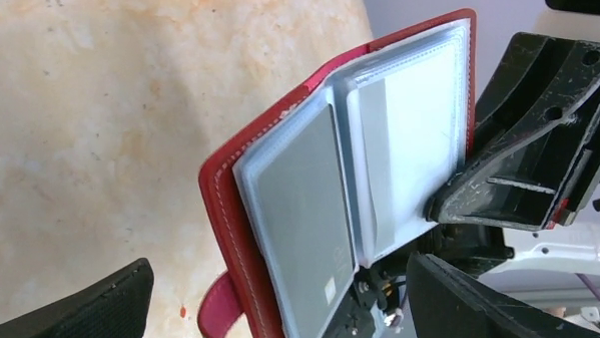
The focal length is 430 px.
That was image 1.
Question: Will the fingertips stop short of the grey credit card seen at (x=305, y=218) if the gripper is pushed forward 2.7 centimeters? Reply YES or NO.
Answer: NO

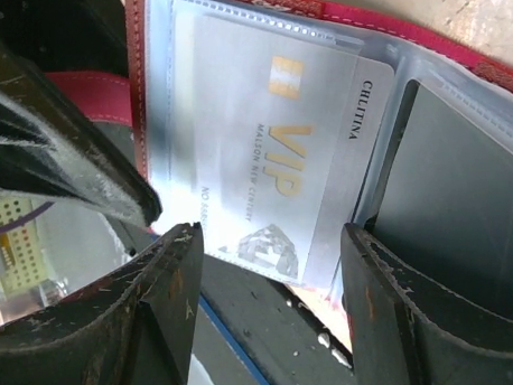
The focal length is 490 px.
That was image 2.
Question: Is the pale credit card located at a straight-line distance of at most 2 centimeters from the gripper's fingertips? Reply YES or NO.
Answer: NO

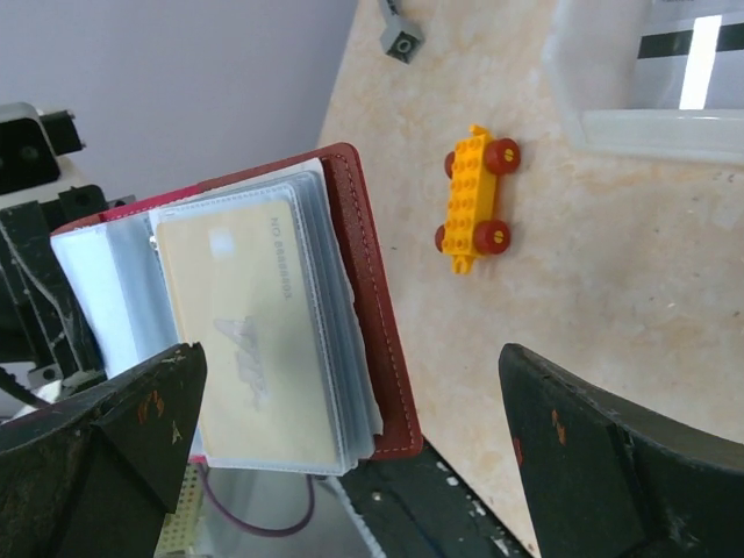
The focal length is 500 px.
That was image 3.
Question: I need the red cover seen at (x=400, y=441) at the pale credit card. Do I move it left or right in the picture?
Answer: left

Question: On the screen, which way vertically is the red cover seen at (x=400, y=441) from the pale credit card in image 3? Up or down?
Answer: down

